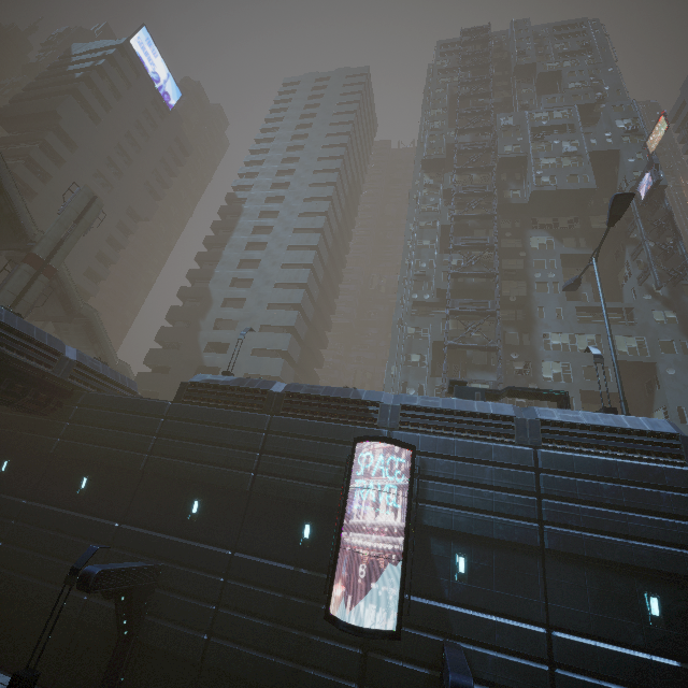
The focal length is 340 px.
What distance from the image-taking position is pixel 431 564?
1311 centimetres

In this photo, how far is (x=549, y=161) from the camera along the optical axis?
38.1 metres

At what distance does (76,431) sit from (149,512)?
23.0 ft

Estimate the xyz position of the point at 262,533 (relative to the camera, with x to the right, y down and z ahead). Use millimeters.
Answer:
(-3495, 8170, 14812)

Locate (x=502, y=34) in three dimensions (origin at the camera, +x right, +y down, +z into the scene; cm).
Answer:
(2740, -5340, 5944)

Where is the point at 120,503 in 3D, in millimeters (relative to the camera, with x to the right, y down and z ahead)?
(-10851, 7766, 16734)

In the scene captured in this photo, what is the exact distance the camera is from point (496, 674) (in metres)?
11.2

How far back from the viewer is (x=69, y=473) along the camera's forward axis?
18.1 meters

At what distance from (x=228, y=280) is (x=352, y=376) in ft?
107

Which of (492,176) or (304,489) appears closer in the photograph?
(304,489)

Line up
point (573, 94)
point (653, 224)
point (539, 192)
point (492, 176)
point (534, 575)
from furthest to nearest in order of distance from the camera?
1. point (573, 94)
2. point (492, 176)
3. point (539, 192)
4. point (653, 224)
5. point (534, 575)

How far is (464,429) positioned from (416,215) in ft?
109

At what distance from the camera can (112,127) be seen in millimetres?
48719

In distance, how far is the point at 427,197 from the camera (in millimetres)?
43344

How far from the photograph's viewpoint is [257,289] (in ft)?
135

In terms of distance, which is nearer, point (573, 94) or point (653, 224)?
point (653, 224)

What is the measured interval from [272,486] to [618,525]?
13495 millimetres

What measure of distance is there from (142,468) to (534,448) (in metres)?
18.5

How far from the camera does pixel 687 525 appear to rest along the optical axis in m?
12.1

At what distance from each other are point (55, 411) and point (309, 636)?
18530 mm

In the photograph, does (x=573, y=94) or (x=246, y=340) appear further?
(x=573, y=94)

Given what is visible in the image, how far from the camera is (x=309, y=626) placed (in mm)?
12750

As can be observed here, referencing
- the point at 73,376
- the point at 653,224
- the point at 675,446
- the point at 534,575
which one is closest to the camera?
the point at 534,575
